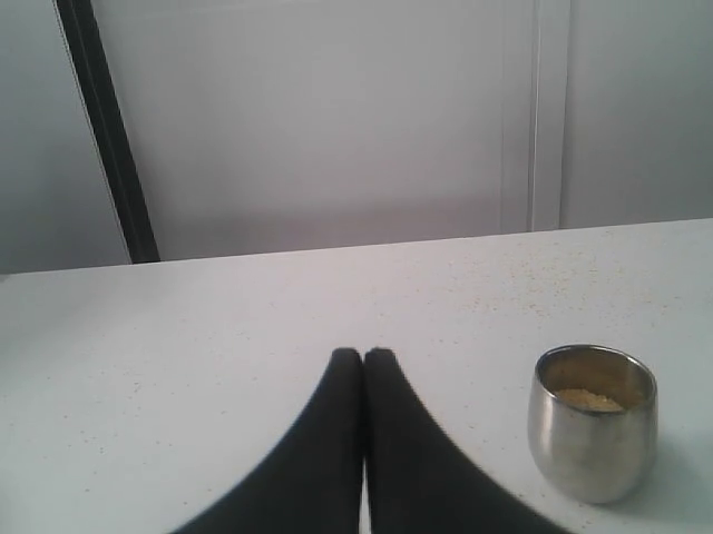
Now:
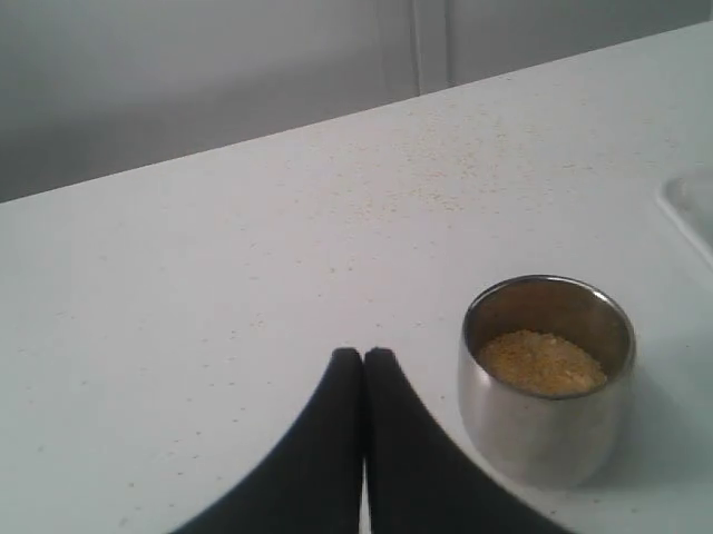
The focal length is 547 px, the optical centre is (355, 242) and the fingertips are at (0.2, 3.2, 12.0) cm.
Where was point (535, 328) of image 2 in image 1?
[592, 390]
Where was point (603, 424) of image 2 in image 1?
[625, 443]
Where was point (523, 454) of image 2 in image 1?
[569, 461]
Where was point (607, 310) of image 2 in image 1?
[637, 371]
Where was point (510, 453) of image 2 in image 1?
[560, 462]
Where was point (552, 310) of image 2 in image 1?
[603, 376]
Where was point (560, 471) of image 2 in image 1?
[595, 480]
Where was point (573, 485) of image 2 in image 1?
[607, 501]
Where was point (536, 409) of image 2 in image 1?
[579, 420]
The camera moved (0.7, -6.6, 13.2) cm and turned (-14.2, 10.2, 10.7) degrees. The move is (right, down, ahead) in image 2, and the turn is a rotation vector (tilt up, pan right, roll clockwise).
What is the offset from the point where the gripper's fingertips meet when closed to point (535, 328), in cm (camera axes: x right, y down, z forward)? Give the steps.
Match in image 1: (592, 390)
Lens distortion: small
Without the rotation = (592, 390) rotated by (14.2, -10.2, -10.7) degrees = (488, 213)
Disparity in y = 213 - 328 = -115 px
Pixels from centre = 213 - 242 = -29 px
Depth = (focal length * move down - pixels from centre * move ahead) / disparity = (547 * (-6.6) - (-29) * 13.2) / (-115) = (-3610.2 - (-382.8)) / (-115) = -3227.4 / (-115) = 28.1 cm
Right of the camera = (x - centre x) * depth / focal length = (535 - 355) * 28.1 / 547 = 9.2 cm
Down from the camera = (y - centre y) * depth / focal length = (328 - 242) * 28.1 / 547 = 4.4 cm
Offset = (right, down, depth) - fingertips = (9.2, 4.4, 28.1) - (0.2, 3.2, 12.0) = (9.0, 1.2, 16.1) cm
Between the fingers? no
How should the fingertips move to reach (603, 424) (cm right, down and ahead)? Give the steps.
Match in image 1: (625, 443)
Lens distortion: small
Without the rotation = (625, 443) rotated by (14.2, -10.2, -10.7) degrees = (520, 253)
Disparity in y = 253 - 424 = -171 px
Pixels from centre = 253 - 242 = 11 px
Depth = (focal length * move down - pixels from centre * move ahead) / disparity = (547 * (-6.6) - 11 * 13.2) / (-171) = (-3610.2 - 145.2) / (-171) = -3755.4 / (-171) = 22.0 cm
Right of the camera = (x - centre x) * depth / focal length = (603 - 355) * 22.0 / 547 = 10.0 cm
Down from the camera = (y - centre y) * depth / focal length = (424 - 242) * 22.0 / 547 = 7.3 cm
Offset = (right, down, depth) - fingertips = (10.0, 7.3, 22.0) - (0.2, 3.2, 12.0) = (9.8, 4.1, 10.0) cm
Between the fingers? no
